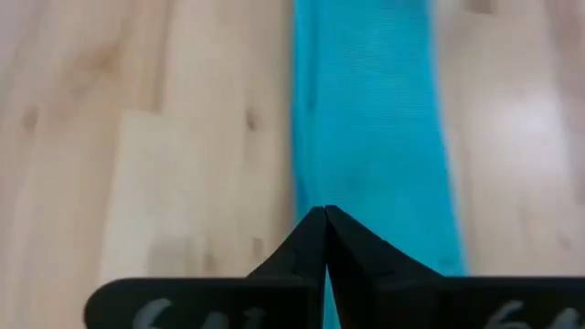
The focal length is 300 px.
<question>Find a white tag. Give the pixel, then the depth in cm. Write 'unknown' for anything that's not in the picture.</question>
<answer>unknown</answer>
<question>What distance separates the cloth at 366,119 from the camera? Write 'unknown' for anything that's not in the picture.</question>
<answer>About 18.7 cm.</answer>
